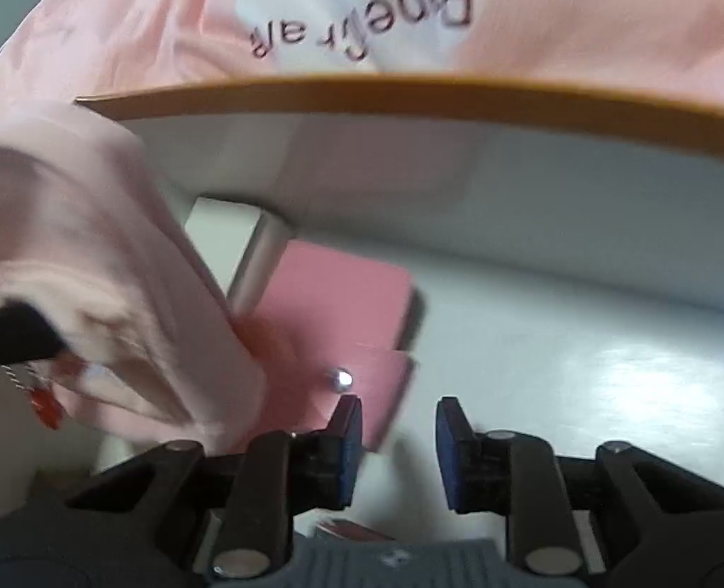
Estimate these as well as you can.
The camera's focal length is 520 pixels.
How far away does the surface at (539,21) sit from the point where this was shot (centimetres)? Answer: 18.2 centimetres
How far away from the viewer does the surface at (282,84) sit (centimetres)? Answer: 14.0 centimetres
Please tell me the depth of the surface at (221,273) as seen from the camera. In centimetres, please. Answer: 23.8 centimetres
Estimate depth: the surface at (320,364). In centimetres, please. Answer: 21.5 centimetres
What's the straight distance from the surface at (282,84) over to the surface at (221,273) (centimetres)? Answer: 11.8 centimetres
